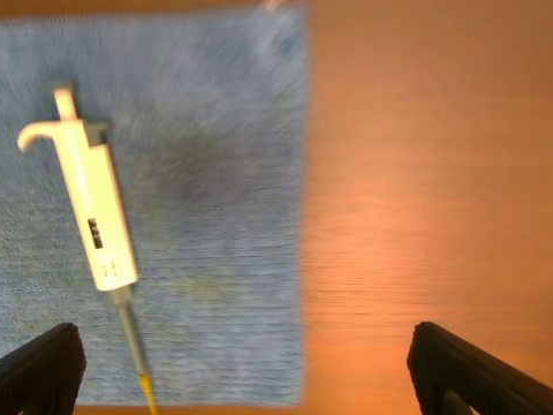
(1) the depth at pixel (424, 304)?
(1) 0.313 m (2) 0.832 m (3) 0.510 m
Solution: 1
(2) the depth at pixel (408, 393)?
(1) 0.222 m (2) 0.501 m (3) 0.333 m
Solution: 3
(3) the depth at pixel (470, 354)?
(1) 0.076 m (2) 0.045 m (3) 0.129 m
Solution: 1
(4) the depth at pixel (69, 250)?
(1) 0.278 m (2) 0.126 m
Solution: 1
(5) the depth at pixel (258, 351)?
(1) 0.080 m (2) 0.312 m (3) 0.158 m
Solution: 2
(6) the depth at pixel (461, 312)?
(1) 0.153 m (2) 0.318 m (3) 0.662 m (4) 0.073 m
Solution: 2
